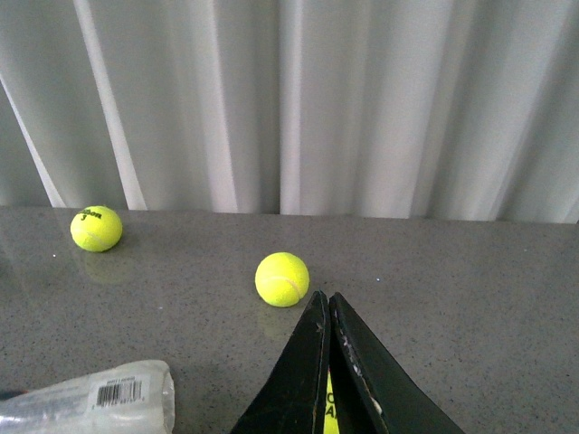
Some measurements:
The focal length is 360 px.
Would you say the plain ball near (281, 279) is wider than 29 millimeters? yes
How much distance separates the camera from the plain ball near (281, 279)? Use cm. It's roughly 42.9 centimeters from the lens.
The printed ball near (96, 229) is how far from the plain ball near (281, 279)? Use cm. 29.6 centimeters
